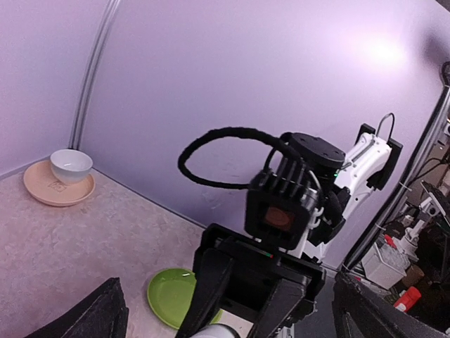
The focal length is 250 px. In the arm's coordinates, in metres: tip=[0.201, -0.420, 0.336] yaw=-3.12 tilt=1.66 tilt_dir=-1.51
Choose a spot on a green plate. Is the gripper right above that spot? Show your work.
Green plate: pixel (171, 288)
Spot straight below the gripper: below the picture
Gap right in the picture ≈ 0.009 m
Gap up in the picture ≈ 0.264 m
Picture right, in the arm's axes = (cos(yaw), sin(yaw)) = (cos(-3.12), sin(-3.12)) = (-1.000, -0.022)
Picture up, in the arm's axes = (-sin(yaw), cos(yaw)) = (0.022, -1.000)
Move = gap right · picture right + gap up · picture up = 0.009 · (-1.000, -0.022) + 0.264 · (0.022, -1.000) = (-0.003, -0.264) m
New position = tip + move = (0.201, -0.420) + (-0.003, -0.264) = (0.198, -0.684) m
Distance to move = √((-0.003)² + (-0.264)²) = 0.264 m
Lined up (within 0.02 m)? 0.264 ≥ 0.02, so no
